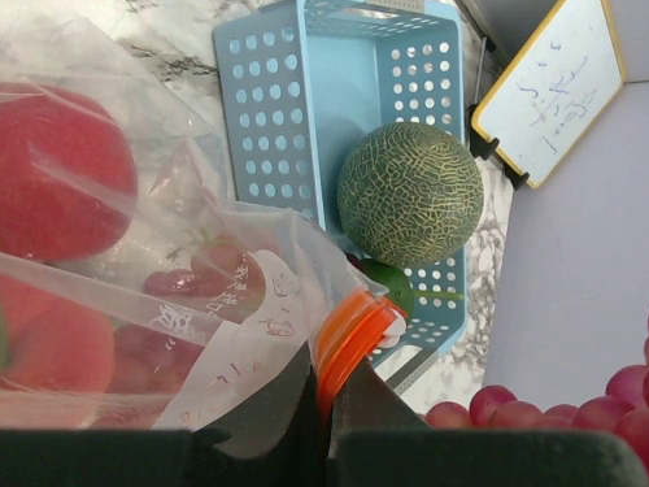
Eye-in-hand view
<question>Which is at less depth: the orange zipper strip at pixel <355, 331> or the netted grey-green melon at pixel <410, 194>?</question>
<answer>orange zipper strip</answer>
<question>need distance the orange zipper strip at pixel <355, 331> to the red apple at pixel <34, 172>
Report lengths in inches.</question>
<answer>7.3</answer>
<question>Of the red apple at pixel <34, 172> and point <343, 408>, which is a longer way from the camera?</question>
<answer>red apple at pixel <34, 172></answer>
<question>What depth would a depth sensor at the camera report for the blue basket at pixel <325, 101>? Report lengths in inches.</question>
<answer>16.9</answer>
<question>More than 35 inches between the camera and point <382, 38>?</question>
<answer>No.</answer>
